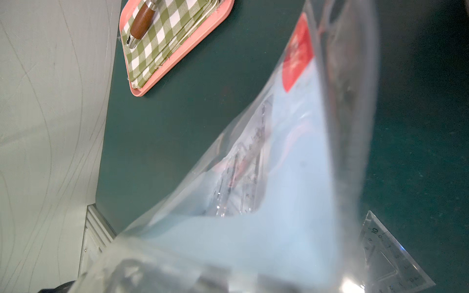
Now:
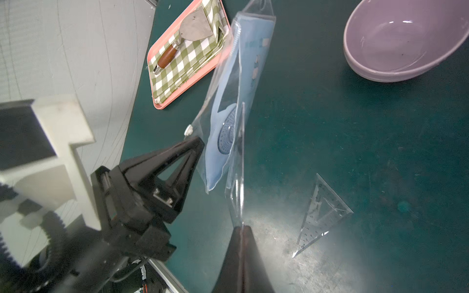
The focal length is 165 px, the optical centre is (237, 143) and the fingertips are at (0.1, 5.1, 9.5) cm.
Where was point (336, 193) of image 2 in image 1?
[404, 248]
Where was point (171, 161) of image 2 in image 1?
out of view
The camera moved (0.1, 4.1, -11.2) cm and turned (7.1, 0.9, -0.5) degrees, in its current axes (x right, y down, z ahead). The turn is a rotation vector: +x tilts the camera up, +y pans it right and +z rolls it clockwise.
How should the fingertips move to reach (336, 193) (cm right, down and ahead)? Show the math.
In image 1: (404, 248)
Lens distortion: small
With the camera's turn undone = (404, 248) rotated by (-7.1, -0.9, 0.5) degrees = (413, 279)
Parallax in y = 279 - 193 = 86 px
Pixels from centre = 279 - 143 = 136 px
Depth = (focal length × move down - pixels from centre × move ahead) / parallax = (165 × 4.1 - 136 × (-11.2)) / 86 = (676.5 - (-1523.2)) / 86 = 2199.7 / 86 = 25.6 cm
Right of the camera ≈ 15.4 cm
Down from the camera ≈ 7.3 cm
Offset = (right, down, depth) - fingertips = (15.4, 7.3, 25.6) - (0.1, 5.1, 9.5) = (15.3, 2.2, 16.1) cm
Would the fingertips close on that exact spot? no
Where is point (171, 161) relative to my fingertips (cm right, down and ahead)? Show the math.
In image 1: out of view, so can't triangulate
Depth ≈ 15.7 cm
Right of the camera ≈ -6.4 cm
Down from the camera ≈ 1.5 cm
Offset = (right, down, depth) - fingertips = (-6.4, 1.5, 15.7) - (0.1, 5.1, 9.5) = (-6.5, -3.6, 6.2) cm
Would the fingertips close on that exact spot? no
